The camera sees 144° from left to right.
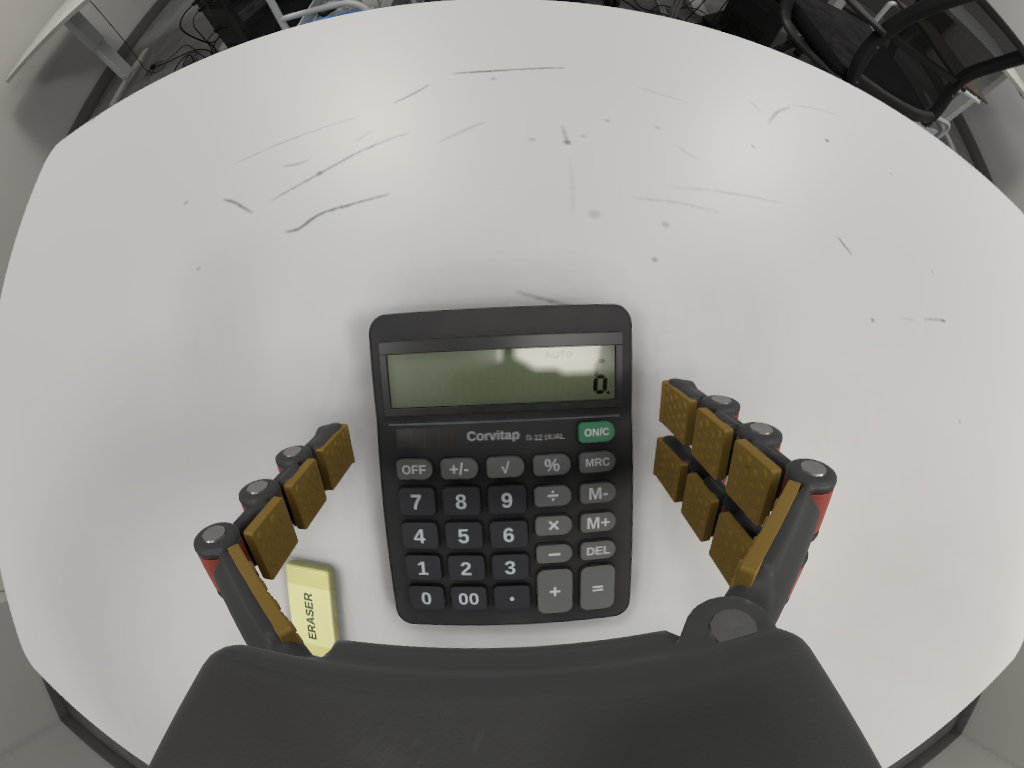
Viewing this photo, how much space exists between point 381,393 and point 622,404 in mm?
108

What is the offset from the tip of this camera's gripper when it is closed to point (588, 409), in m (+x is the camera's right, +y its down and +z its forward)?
(0.038, -0.011, 0.012)

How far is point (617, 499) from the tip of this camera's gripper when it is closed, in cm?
6.2

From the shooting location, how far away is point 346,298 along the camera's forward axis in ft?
0.669

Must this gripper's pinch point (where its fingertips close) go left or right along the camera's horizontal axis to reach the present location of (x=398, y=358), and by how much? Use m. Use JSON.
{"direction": "left", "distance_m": 0.047}

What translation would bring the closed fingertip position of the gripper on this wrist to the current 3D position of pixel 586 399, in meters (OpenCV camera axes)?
(0.037, -0.015, 0.011)

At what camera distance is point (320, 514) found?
193mm

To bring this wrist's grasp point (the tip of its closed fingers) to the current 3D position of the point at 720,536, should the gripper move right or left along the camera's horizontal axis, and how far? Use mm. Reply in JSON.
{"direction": "right", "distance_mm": 70}

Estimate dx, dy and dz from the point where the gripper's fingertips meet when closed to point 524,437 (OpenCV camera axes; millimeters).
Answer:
(9, 2, 12)

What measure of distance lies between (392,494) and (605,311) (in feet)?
0.417

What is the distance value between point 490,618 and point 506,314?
145 millimetres

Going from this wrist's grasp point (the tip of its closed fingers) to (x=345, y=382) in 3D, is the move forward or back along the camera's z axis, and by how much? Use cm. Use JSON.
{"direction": "forward", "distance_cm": 3.2}

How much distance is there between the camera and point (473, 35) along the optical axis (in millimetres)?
225

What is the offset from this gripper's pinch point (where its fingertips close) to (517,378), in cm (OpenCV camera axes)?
(0.6, -2.4, 0.9)

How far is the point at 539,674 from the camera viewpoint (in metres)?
0.042

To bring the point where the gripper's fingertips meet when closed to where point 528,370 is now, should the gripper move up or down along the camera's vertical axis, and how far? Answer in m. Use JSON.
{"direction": "up", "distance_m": 0.028}

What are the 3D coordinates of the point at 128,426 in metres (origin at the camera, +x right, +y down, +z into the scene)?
(-0.273, 0.030, 0.197)

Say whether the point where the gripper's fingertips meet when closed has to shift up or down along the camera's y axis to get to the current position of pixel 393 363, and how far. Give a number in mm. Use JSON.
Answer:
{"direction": "up", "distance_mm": 31}

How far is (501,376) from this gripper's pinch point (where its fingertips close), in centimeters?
2.7

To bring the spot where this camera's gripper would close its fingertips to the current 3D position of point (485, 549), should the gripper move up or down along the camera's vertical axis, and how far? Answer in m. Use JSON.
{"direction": "down", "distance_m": 0.055}
